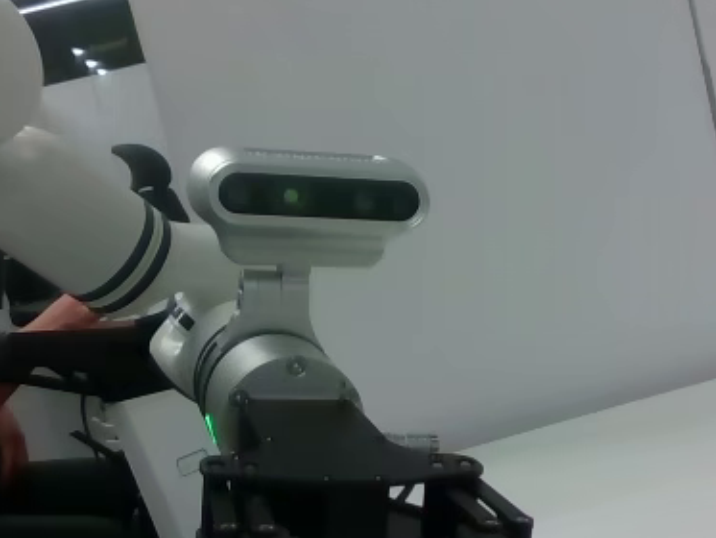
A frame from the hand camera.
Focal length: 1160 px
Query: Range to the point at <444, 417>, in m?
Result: 0.903 m.
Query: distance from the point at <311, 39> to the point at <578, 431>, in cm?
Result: 34.7 cm.
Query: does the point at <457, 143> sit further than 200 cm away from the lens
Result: No.
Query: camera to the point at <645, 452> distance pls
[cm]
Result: 75.6 cm.
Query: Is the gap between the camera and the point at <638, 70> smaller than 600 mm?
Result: No.
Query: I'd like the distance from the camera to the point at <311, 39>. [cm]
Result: 86.3 cm.
